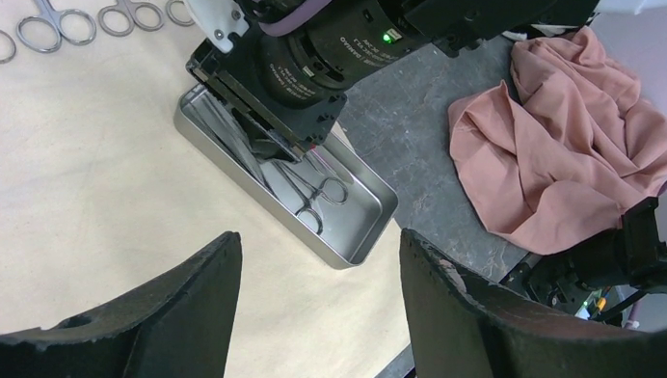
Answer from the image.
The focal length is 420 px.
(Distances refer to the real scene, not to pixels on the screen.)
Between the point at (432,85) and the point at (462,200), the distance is 14.4 cm.
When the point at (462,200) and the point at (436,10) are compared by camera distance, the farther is the point at (462,200).
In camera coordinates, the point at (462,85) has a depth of 52.9 cm.
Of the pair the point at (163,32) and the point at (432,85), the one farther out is the point at (432,85).
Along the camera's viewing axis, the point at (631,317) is 53.3 cm out.
